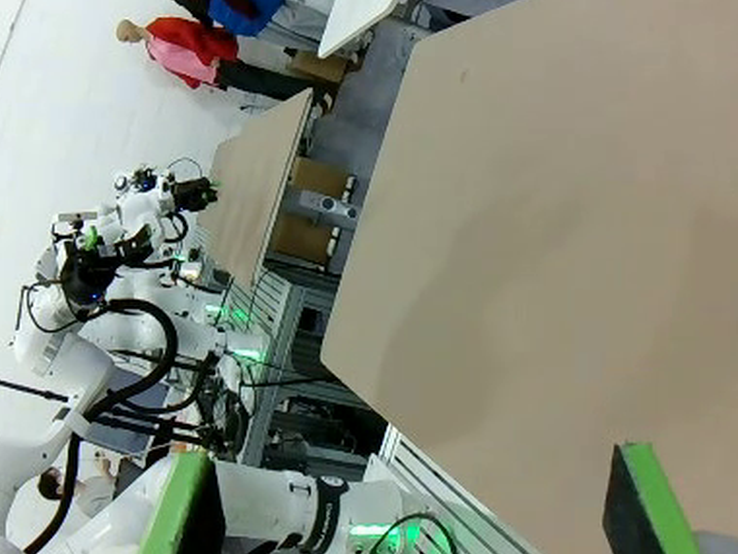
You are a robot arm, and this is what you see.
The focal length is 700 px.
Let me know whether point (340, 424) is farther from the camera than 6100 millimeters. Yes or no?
no

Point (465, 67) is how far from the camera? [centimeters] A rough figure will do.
100

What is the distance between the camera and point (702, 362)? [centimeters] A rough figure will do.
48

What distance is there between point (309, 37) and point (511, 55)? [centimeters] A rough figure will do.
444

